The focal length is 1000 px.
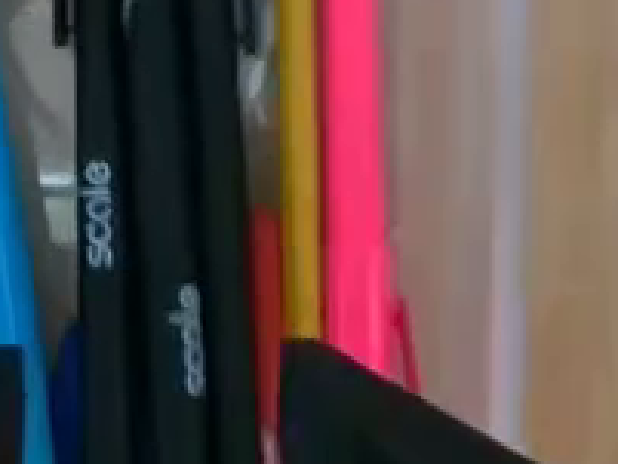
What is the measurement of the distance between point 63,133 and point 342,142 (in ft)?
0.170

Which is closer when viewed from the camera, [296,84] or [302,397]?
[302,397]

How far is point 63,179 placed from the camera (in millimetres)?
185

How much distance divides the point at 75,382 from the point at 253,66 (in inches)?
2.61

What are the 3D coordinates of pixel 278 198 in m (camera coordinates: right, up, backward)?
(-0.006, 0.006, -0.184)

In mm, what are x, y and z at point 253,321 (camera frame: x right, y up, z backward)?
(-10, -16, -177)

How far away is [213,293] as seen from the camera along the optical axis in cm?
17.3

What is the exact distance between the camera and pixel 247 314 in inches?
6.91

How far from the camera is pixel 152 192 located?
0.562 ft

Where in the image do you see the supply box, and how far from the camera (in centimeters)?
(425, 23), 19.0 centimeters

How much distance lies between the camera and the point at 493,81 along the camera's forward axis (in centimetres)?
19.1

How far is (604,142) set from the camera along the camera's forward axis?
0.193 meters

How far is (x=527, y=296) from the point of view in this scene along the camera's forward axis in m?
0.193

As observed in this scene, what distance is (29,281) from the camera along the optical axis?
171 mm

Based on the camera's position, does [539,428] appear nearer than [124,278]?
No

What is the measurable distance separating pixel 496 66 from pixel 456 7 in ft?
0.042

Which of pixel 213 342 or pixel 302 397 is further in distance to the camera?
pixel 213 342

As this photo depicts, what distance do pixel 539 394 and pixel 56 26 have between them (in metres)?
0.110
